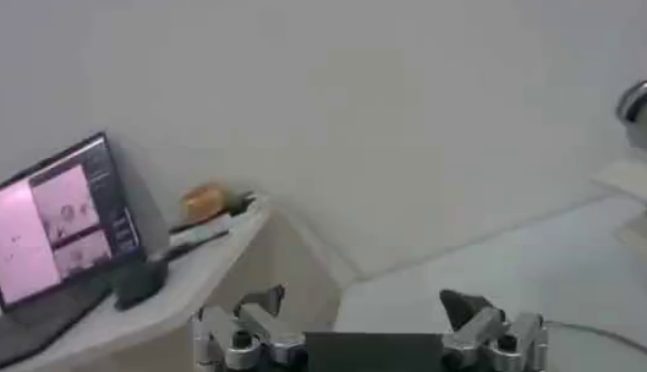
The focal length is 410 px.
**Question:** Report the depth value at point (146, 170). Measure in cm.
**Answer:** Close to 78.5 cm.

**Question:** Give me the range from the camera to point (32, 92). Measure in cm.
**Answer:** 79.2 cm, roughly.

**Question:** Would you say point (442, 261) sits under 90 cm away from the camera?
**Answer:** yes

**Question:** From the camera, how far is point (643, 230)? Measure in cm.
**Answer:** It's 30.9 cm away.

